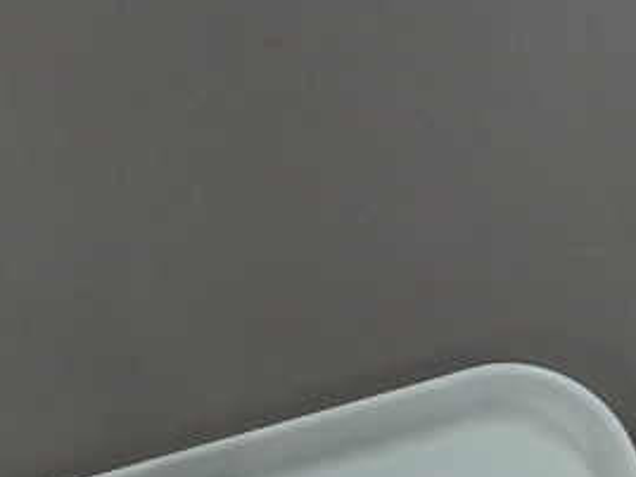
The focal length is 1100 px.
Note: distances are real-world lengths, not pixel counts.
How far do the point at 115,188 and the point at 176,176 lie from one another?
18 mm

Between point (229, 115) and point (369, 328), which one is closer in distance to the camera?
point (369, 328)

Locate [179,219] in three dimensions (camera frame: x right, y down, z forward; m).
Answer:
(-0.039, -0.005, 0.320)

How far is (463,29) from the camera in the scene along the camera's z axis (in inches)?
12.98

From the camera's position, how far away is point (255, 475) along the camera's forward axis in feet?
0.962

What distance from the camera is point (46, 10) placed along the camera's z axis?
345 millimetres

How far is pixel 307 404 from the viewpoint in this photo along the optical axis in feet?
0.985

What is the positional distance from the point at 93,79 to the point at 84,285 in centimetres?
6.3

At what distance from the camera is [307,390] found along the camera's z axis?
0.301 metres

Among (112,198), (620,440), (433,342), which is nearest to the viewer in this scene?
(620,440)

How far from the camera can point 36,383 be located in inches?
12.19

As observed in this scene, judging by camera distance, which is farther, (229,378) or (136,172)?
(136,172)

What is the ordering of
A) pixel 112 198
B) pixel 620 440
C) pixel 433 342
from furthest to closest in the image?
pixel 112 198, pixel 433 342, pixel 620 440

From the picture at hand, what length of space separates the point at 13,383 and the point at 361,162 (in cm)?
11.5

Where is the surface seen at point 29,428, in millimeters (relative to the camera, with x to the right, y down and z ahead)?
(-78, 52, 306)

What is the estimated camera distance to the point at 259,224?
317 millimetres

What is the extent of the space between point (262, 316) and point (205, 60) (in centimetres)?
8.1

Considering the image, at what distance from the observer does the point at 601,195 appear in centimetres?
31.0

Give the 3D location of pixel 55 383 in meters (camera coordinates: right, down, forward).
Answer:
(-0.072, 0.040, 0.309)

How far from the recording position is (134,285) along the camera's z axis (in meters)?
0.315

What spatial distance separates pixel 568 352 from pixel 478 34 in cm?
9.9

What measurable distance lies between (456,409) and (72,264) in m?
0.116

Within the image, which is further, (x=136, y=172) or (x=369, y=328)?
(x=136, y=172)
